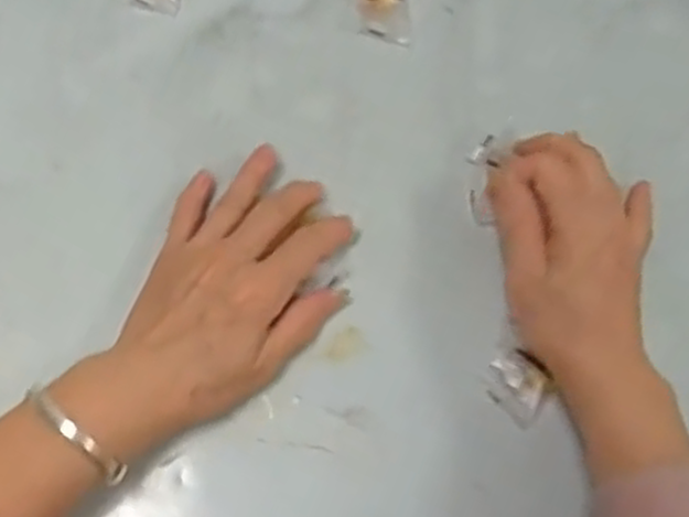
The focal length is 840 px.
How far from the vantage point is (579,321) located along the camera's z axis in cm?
39.9

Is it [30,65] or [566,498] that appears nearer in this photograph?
[566,498]

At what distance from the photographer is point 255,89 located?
491mm

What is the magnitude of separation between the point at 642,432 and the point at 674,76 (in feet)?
0.768

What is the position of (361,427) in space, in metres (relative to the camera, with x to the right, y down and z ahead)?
(0.008, 0.085, 0.430)

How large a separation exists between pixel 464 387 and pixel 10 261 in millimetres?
249

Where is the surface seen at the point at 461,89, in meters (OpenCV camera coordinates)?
(0.068, -0.099, 0.499)

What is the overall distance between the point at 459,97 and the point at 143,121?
0.602 feet

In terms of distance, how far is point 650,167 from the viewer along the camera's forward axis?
488mm

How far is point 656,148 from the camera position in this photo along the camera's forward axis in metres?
0.491

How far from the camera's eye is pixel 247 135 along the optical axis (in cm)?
47.8

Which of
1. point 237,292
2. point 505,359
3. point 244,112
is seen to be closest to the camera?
point 237,292

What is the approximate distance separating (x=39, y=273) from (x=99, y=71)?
0.131 meters

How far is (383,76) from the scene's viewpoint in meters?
0.498

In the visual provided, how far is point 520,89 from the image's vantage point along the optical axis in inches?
19.86

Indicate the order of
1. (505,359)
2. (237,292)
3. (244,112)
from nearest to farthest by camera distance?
(237,292) → (505,359) → (244,112)

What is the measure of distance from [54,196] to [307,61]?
169mm

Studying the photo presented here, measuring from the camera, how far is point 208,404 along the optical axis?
1.292 ft

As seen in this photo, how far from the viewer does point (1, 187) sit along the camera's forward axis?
455 mm

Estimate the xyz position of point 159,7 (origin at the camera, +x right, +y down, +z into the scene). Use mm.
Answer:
(-111, -150, 490)

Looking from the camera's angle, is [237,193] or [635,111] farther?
[635,111]

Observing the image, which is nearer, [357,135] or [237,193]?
[237,193]

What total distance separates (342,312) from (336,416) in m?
0.055
